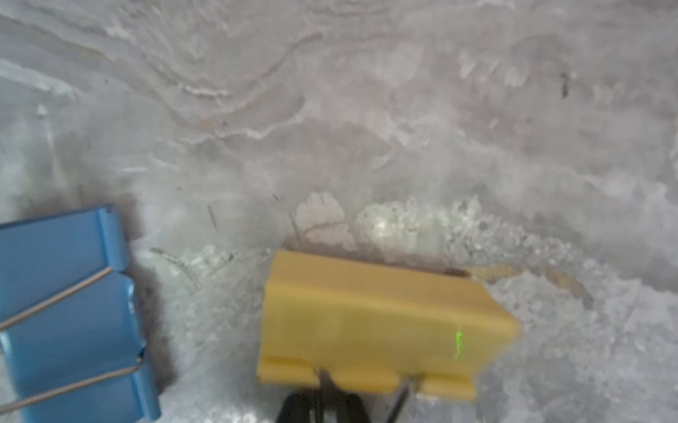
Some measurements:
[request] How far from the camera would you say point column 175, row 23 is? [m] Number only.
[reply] 0.081
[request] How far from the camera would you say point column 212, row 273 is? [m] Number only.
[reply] 0.092
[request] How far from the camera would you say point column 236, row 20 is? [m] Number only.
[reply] 0.082
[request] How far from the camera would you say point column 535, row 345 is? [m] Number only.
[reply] 0.099
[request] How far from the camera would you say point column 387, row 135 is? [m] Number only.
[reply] 0.088
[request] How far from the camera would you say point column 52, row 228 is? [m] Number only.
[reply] 0.076
